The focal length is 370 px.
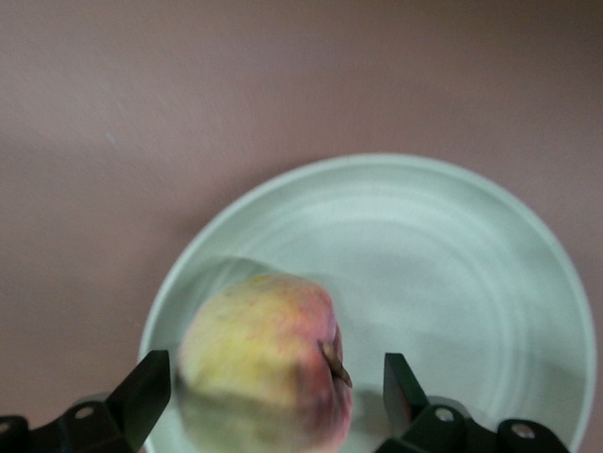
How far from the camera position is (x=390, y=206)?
191 millimetres

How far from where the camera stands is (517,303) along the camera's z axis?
19.8cm

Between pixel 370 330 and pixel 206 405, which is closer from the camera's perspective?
pixel 206 405

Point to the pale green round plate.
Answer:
(453,273)

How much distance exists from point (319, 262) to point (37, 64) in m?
0.177

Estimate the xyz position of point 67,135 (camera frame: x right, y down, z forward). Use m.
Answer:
(-0.123, -0.048, 0.188)

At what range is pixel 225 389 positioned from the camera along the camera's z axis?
0.451 ft

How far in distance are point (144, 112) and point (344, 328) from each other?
0.517 ft

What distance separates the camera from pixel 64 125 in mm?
188

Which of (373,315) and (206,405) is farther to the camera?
(373,315)

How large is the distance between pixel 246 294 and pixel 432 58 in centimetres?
15.8

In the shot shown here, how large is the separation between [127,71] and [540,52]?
0.727ft

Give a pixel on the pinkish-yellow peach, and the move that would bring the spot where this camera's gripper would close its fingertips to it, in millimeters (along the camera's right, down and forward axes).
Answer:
(263, 363), offset (-5, -8, -25)

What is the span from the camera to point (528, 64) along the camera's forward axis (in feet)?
0.651

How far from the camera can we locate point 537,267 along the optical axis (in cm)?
18.7

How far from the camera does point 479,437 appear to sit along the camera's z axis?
0.101m

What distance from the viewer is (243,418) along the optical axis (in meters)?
0.135

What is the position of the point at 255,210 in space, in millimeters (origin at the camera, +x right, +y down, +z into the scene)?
(-23, -8, 175)
